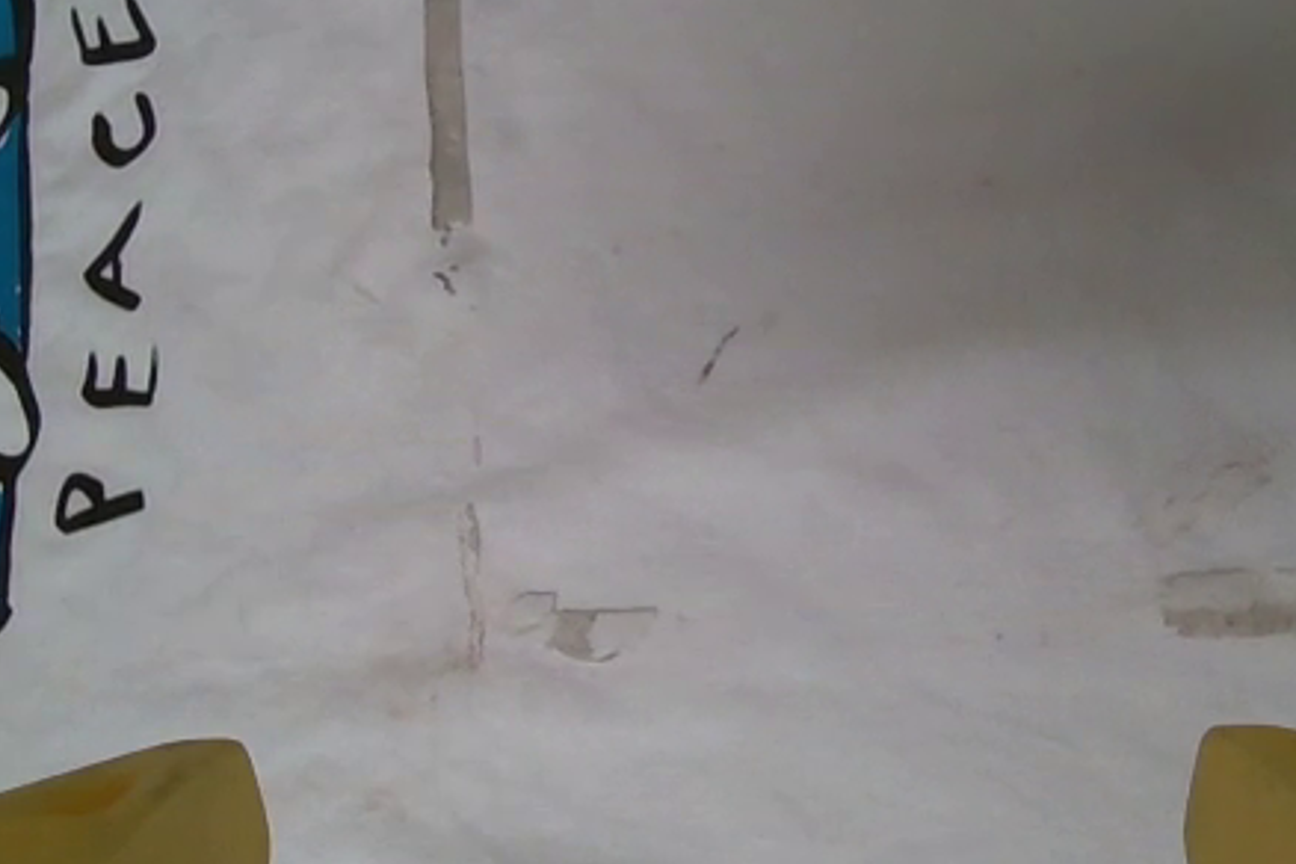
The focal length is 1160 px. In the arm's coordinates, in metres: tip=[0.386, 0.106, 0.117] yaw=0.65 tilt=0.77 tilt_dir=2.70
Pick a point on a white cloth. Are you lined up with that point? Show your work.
White cloth: at (720, 572)
Spot straight below the gripper: (985, 699)
Offset right in the picture: about -0.045 m
Offset up in the picture: about 0.022 m
Picture right, in the arm's axes = (cos(yaw), sin(yaw)) = (cos(0.65), sin(0.65)) = (0.796, 0.605)
Picture up, in the arm's axes = (-sin(yaw), cos(yaw)) = (-0.605, 0.796)
Move = offset right * picture right + offset up * picture up = -0.045 * (0.796, 0.605) + 0.022 * (-0.605, 0.796) = (-0.049, -0.010) m
New position = tip + move = (0.386, 0.106) + (-0.049, -0.010) = (0.337, 0.096) m
Distance to move = sqrt((-0.049)^2 + (-0.010)^2) = 0.050 m
Lined up (within 0.02 m)? 0.050 >= 0.02, so no
